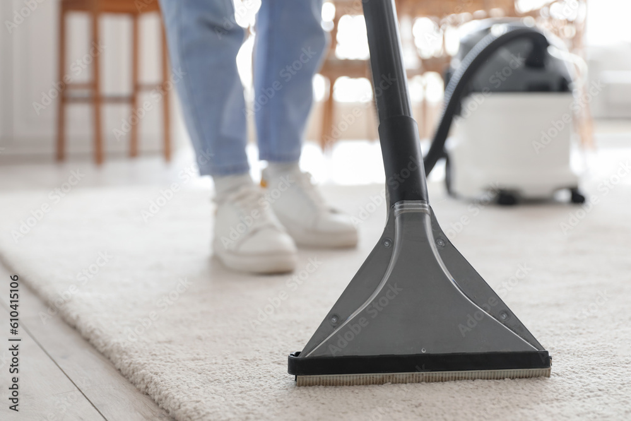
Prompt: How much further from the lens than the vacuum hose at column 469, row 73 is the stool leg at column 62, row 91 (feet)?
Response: 6.3 feet, approximately.

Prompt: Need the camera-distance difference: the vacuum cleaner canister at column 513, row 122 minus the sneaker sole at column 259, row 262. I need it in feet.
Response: 2.3 feet more distance.

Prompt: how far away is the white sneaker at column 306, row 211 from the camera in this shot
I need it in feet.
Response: Somewhere near 6.2 feet.

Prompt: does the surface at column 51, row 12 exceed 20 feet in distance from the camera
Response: nope

